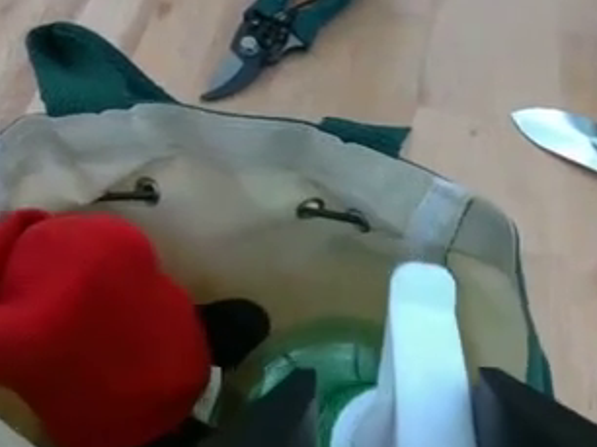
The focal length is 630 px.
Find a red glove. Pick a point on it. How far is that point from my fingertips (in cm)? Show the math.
Where the fingertips would meet: pixel (392, 391), depth: about 10.9 cm
Red glove: pixel (75, 330), depth: about 17.2 cm
Ahead = object depth - fingertip depth = 17.2 - 10.9 = 6.3 cm
Right of the fingertips: about -8.1 cm
Down from the fingertips: about -0.6 cm
Total distance = sqrt(ahead^2 + right^2 + down^2) = sqrt(6.3^2 + (-8.1)^2 + (-0.6)^2) = 10.3 cm
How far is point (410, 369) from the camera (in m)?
0.111
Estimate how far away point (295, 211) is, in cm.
21.5
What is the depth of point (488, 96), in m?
0.412
